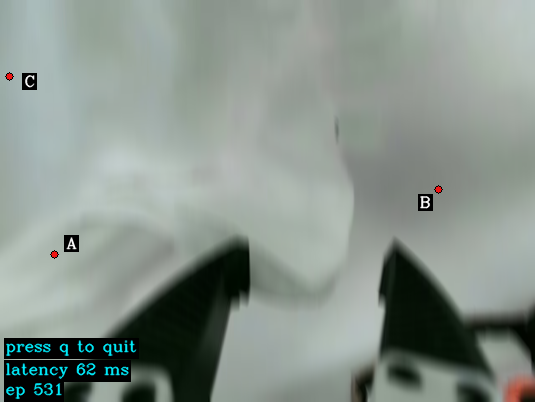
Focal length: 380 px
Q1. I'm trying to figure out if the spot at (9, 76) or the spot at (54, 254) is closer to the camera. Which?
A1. the spot at (9, 76)

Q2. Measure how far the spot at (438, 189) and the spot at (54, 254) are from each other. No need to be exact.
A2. 17 centimeters

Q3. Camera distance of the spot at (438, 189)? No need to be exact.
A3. 17 centimeters

